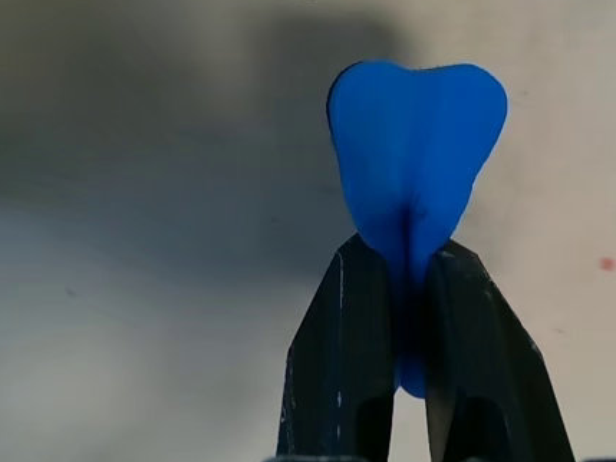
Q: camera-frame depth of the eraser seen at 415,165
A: 10.3 cm
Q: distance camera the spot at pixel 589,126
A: 14.8 cm
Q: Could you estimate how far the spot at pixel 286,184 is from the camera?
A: 15.5 cm
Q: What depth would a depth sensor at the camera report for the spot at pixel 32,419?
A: 17.3 cm
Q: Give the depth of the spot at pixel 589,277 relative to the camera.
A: 15.7 cm
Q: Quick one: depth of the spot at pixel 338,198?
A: 15.3 cm
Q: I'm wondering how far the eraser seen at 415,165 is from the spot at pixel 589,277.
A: 8.5 cm
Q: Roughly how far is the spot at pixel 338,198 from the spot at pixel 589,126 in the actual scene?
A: 7.2 cm
